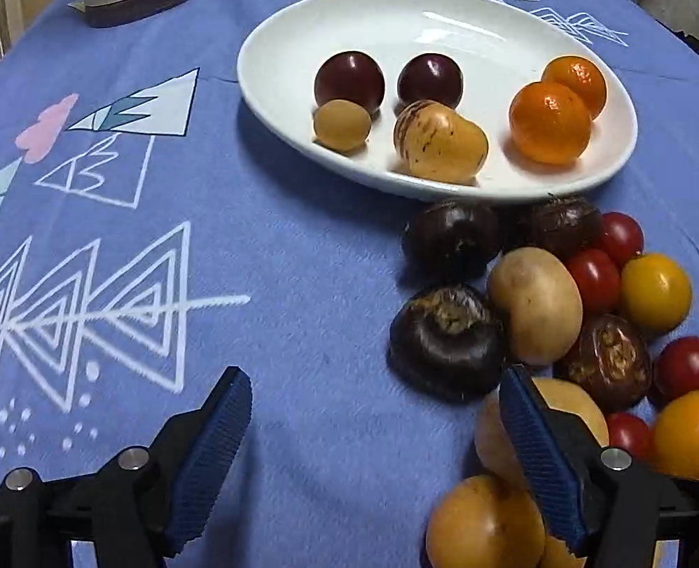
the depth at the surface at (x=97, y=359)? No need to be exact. 16 centimeters.
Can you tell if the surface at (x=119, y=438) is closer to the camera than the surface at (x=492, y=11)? Yes.
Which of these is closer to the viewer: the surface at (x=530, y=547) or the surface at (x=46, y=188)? The surface at (x=530, y=547).
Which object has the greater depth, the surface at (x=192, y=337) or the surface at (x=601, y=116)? The surface at (x=601, y=116).
